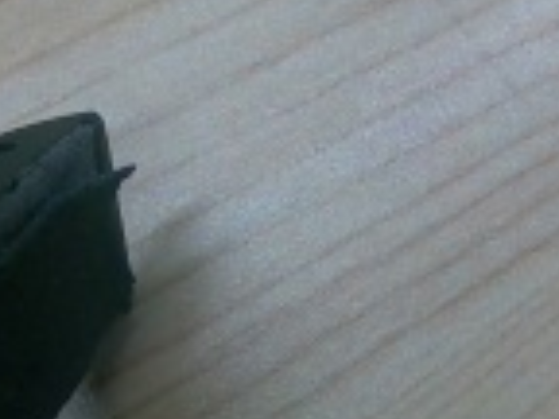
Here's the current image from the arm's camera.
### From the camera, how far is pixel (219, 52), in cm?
Estimated at 11.1 cm.

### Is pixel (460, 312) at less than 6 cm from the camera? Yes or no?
no

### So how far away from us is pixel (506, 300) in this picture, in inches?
I'd say 3.7 in.

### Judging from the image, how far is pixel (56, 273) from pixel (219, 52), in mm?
42 mm or so.

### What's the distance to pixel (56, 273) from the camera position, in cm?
Around 7.9 cm.

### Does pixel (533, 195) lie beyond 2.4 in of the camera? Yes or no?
yes

